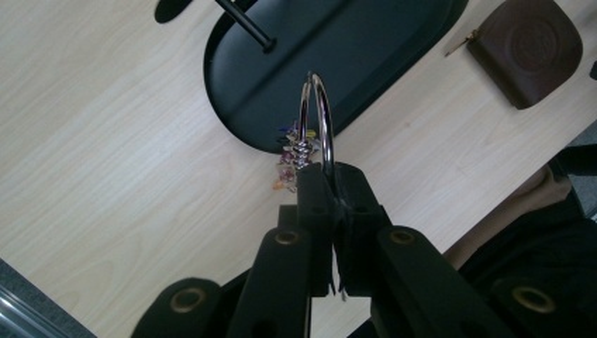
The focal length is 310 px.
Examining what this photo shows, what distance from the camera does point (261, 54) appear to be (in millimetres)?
305

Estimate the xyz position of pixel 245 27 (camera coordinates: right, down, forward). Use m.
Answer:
(-0.051, -0.137, 0.295)

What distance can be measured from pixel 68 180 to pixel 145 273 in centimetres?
12.2

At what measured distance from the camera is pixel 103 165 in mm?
304

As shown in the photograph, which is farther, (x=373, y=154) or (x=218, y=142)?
(x=373, y=154)

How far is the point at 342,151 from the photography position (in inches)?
13.09

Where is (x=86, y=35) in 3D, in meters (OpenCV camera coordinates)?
(-0.199, -0.126, 0.285)

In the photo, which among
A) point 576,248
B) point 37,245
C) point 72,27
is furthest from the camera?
point 576,248

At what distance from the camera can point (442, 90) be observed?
0.336 metres

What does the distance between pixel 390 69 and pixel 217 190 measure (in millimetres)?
224

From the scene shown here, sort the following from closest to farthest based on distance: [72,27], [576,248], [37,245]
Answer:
1. [72,27]
2. [37,245]
3. [576,248]

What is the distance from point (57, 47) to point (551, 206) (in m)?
0.629

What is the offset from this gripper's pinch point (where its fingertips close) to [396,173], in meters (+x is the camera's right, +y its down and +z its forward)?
(0.100, -0.002, 0.230)

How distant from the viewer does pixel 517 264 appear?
0.406m

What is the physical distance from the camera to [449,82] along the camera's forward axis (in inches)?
13.20

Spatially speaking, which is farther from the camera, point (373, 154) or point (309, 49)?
point (373, 154)

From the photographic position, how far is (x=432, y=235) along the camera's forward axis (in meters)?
0.359

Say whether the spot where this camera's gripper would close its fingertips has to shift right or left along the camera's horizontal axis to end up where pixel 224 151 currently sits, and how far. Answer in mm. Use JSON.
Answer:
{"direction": "left", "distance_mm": 86}

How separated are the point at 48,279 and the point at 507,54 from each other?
0.528m

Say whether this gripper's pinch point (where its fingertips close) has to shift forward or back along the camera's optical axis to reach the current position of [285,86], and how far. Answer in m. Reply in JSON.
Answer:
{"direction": "forward", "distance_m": 0.200}

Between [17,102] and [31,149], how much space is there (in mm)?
46

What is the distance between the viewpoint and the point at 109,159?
0.304 meters

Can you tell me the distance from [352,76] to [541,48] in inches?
7.77

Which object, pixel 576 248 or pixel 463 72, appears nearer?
pixel 463 72

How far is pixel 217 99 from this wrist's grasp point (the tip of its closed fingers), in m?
0.227

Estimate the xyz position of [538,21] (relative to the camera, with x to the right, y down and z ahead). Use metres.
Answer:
(0.246, -0.151, 0.311)

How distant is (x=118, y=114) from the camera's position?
29.9 centimetres
